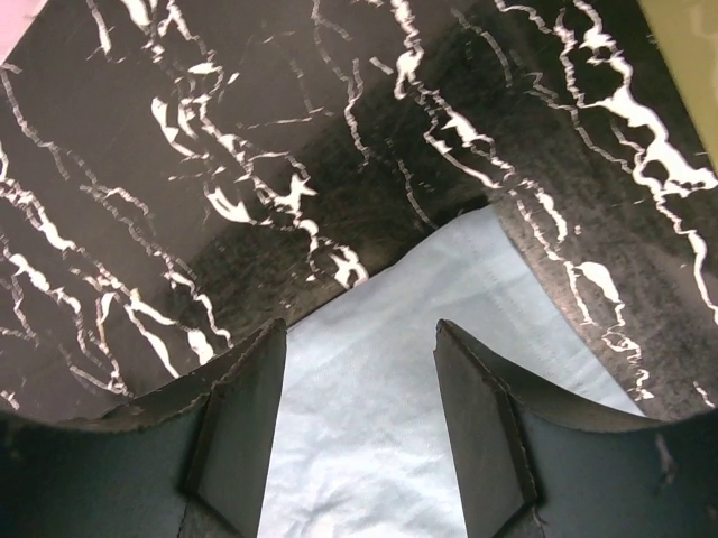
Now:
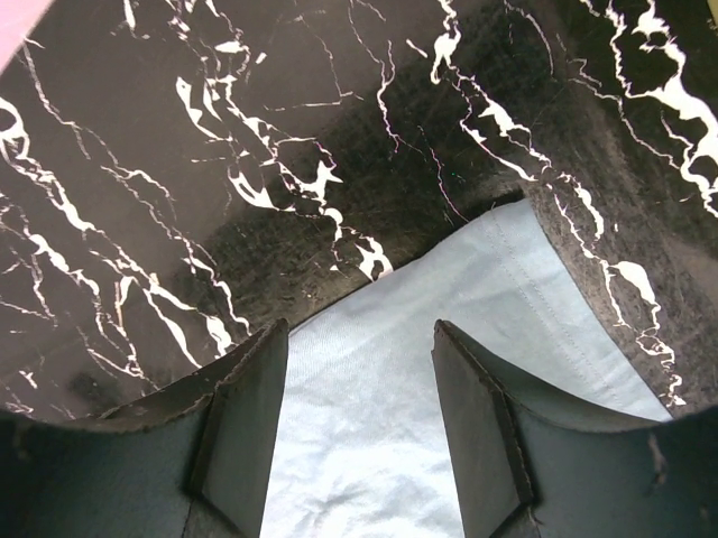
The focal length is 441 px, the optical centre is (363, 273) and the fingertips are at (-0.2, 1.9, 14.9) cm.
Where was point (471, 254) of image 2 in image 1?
[441, 260]
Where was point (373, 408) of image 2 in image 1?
[353, 414]
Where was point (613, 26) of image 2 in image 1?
[561, 42]
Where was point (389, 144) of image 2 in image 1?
[359, 157]
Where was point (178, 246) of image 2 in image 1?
[157, 262]
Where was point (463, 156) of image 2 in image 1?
[429, 166]
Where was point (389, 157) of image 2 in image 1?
[359, 169]
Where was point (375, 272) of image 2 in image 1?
[350, 281]
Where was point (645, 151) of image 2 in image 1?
[599, 157]
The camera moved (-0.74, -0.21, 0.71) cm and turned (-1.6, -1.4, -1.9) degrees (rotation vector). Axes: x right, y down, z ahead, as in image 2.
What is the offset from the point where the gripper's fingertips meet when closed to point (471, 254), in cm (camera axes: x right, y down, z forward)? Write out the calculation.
Same point in image 1: (441, 260)
Lens distortion: small
With the camera's turn undone = (441, 260) rotated by (1.6, 1.4, 1.9) degrees = (453, 250)
Shift in x = 453 - 471 = -18 px
Pixels from centre = 453 - 363 = 90 px
Depth = (focal length · move right - pixels from centre · move ahead) / shift = (441 · (-0.74) - 90 · 0.71) / (-18) = (-326.34 - 63.9) / (-18) = -390.24 / (-18) = 21.7 cm
Right of the camera = (x - centre x) · depth / focal length = (471 - 363) · 21.7 / 441 = 5.3 cm
Down from the camera = (y - centre y) · depth / focal length = (254 - 273) · 21.7 / 441 = -0.9 cm
Offset = (right, down, depth) - fingertips = (5.3, -0.9, 21.7) - (-0.2, 1.9, 14.9) = (5.5, -2.8, 6.8) cm
Between the fingers? no
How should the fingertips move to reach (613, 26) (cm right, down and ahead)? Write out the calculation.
Same point in image 1: (561, 42)
Lens distortion: small
With the camera's turn undone = (561, 42) rotated by (1.6, 1.4, 1.9) degrees = (585, 30)
Shift in x = 585 - 613 = -28 px
Pixels from centre = 585 - 363 = 222 px
Depth = (focal length · move right - pixels from centre · move ahead) / shift = (441 · (-0.74) - 222 · 0.71) / (-28) = (-326.34 - 157.62) / (-28) = -483.96 / (-28) = 17.3 cm
Right of the camera ≈ 9.9 cm
Down from the camera ≈ -9.9 cm
Offset = (right, down, depth) - fingertips = (9.9, -9.9, 17.3) - (-0.2, 1.9, 14.9) = (10.1, -11.8, 2.4) cm
Between the fingers? no
